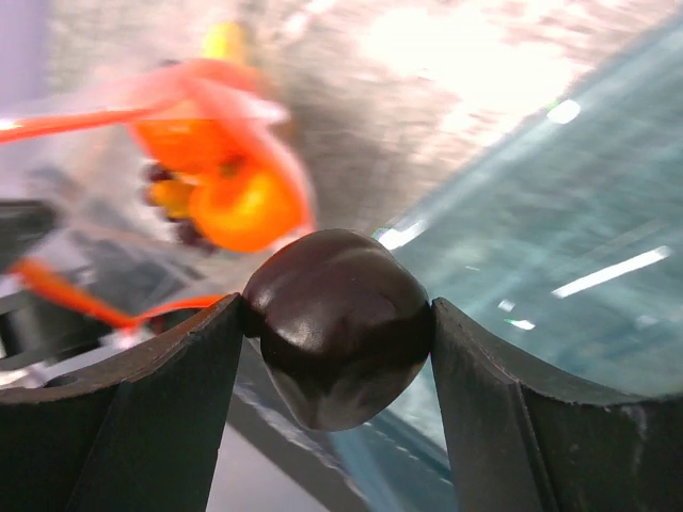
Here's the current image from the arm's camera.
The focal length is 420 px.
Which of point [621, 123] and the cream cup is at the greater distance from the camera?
No cream cup in this image
